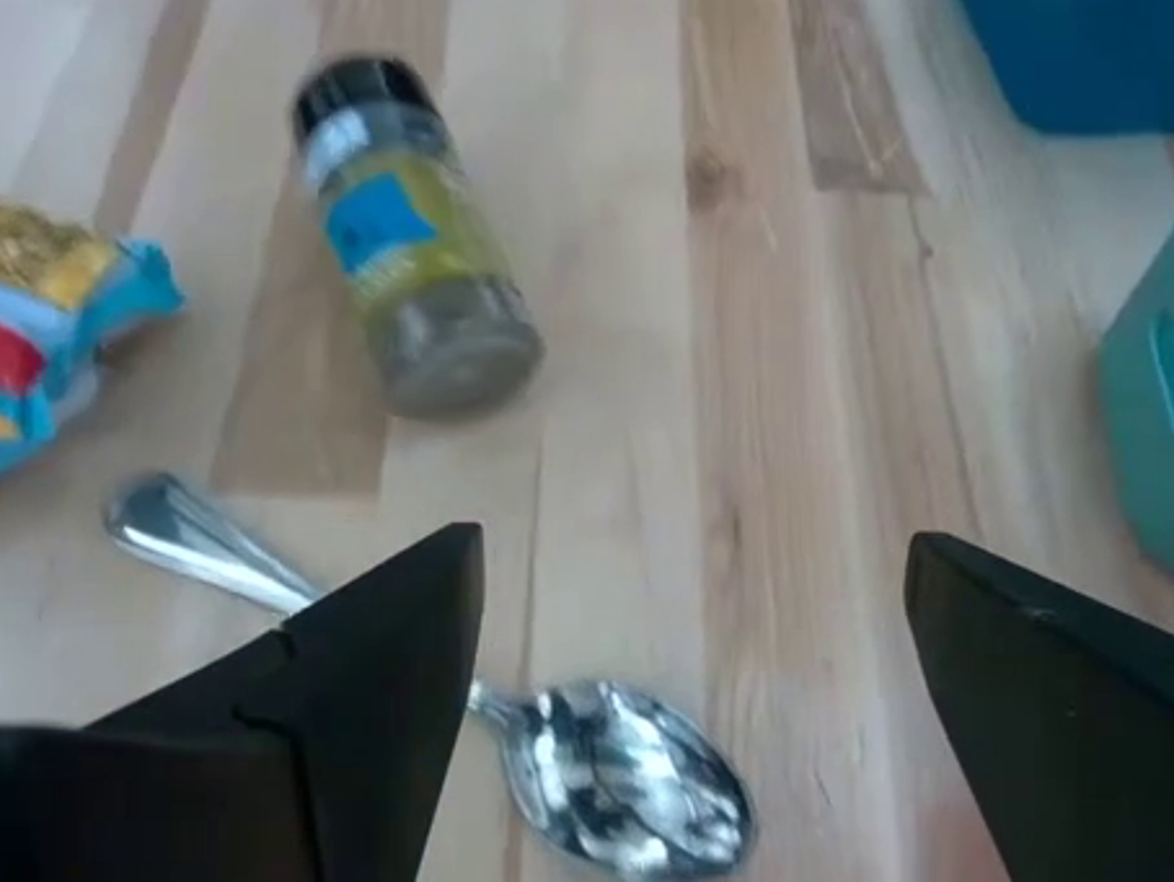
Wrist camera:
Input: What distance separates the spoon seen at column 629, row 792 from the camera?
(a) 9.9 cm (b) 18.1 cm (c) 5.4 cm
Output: (b)
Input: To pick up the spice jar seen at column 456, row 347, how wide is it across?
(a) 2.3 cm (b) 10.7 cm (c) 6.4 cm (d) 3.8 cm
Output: (d)
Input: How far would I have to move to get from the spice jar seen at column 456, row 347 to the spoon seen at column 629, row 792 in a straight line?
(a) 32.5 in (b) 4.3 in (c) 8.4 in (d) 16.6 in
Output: (b)
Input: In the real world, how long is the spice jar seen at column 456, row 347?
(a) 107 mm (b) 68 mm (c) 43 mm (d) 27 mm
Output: (a)
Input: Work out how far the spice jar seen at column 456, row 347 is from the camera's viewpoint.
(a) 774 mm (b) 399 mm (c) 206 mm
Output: (c)
